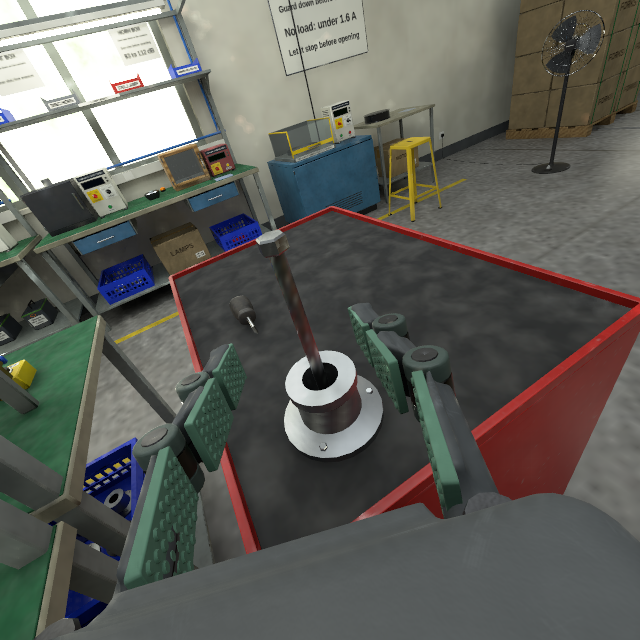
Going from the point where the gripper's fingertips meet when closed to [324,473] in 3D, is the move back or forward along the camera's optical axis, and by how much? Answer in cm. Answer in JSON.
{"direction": "forward", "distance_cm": 11.1}

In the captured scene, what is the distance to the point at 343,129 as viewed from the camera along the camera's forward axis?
10.126 feet

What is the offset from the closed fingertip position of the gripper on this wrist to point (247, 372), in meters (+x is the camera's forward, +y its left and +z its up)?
(0.244, 0.083, -0.049)

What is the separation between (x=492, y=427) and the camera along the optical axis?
0.873 feet

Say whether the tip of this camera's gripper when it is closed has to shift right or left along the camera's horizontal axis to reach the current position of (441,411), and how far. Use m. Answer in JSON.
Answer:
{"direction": "right", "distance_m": 0.045}

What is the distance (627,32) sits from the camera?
10.853 feet

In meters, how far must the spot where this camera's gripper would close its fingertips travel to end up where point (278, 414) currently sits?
0.198

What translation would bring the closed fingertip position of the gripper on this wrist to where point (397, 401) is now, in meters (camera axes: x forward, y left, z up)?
(-0.049, -0.042, -0.011)

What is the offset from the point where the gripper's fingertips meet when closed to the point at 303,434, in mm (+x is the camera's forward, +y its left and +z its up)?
(134, 4, -91)

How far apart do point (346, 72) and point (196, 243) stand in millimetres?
2488

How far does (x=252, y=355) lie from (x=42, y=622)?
0.395 m

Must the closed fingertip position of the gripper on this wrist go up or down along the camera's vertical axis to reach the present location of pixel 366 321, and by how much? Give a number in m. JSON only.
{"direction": "up", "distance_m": 0.019}

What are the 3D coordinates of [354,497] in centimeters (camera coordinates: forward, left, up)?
(25.8, -2.9, -14.7)

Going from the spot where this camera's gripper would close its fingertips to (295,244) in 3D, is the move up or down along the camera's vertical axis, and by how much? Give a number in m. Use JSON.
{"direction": "up", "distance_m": 0.195}

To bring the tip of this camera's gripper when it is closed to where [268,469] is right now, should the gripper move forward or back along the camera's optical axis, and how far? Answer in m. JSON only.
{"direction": "forward", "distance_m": 0.127}

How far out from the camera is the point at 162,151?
288.6cm

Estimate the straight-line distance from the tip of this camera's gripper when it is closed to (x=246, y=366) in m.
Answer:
0.272

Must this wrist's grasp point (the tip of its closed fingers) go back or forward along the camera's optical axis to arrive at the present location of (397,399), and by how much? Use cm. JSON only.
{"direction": "back", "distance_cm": 5.0}

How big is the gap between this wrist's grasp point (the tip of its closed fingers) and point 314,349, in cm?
10.2

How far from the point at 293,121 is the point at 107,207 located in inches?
80.82
